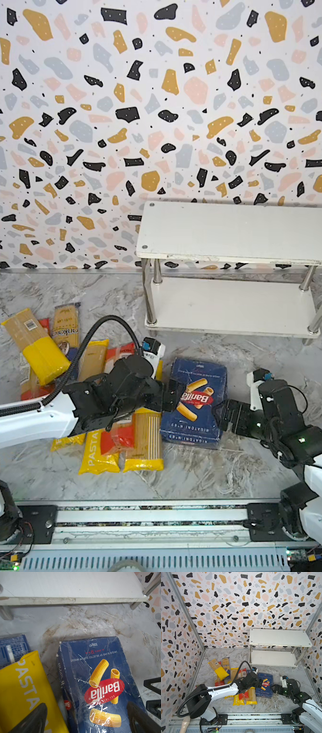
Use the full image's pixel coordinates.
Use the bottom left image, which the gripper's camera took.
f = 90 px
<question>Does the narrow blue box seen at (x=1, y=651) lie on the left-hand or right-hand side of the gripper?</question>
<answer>left</answer>
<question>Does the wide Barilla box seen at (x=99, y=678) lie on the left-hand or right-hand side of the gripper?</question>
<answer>right</answer>
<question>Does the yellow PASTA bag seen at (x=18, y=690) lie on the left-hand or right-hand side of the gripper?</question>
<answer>left</answer>
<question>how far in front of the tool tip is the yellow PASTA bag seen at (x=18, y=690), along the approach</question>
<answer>3.5 cm</answer>
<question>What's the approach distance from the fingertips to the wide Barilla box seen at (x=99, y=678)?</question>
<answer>7.5 cm</answer>
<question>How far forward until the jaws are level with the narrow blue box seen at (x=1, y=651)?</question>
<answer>8.3 cm</answer>
